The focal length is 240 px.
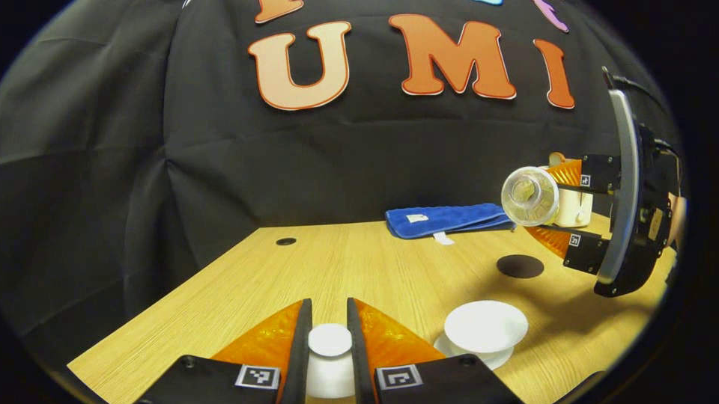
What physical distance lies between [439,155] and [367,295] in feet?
1.588

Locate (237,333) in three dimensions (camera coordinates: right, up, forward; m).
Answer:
(-0.154, -0.200, 0.242)

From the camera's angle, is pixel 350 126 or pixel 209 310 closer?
pixel 209 310

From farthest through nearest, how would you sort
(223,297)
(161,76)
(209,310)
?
(161,76)
(223,297)
(209,310)

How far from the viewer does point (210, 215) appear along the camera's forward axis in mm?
667

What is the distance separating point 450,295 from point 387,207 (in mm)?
417

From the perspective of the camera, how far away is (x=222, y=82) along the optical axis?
582 mm

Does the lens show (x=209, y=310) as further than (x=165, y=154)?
No

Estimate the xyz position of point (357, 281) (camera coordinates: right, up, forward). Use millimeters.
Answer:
(0, -160, 404)

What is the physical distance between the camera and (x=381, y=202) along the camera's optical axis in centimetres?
70.8

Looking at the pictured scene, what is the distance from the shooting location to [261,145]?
66.0 centimetres

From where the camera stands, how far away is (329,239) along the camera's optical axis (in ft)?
2.053

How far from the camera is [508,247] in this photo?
0.448 m

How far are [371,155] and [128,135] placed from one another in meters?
0.699

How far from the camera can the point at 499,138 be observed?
61.5cm

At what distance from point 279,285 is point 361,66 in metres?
0.657

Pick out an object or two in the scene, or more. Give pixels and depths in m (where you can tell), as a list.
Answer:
- blue cloth [449, 218]: 0.608 m
- teacup lid [329, 366]: 0.085 m
- desk [363, 265]: 0.470 m
- bottle [532, 196]
- coaster [519, 266]: 0.359 m

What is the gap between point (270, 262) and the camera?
1.632 feet
